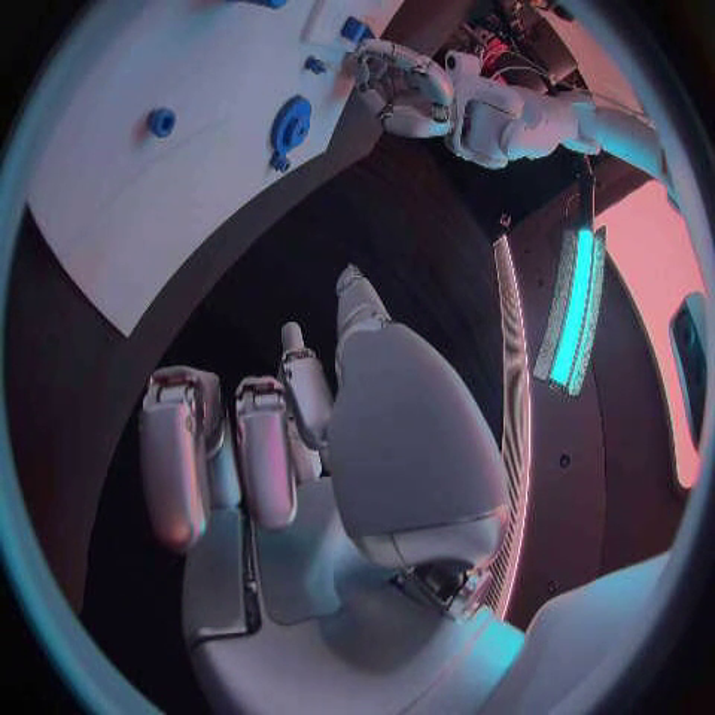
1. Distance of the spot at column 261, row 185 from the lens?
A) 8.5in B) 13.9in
A)
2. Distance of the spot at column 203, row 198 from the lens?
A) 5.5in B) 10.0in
A)
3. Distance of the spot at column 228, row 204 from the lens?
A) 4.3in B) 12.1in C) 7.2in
C)
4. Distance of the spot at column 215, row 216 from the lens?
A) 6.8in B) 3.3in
A)
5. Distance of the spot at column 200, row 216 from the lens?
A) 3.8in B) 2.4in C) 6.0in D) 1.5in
C)
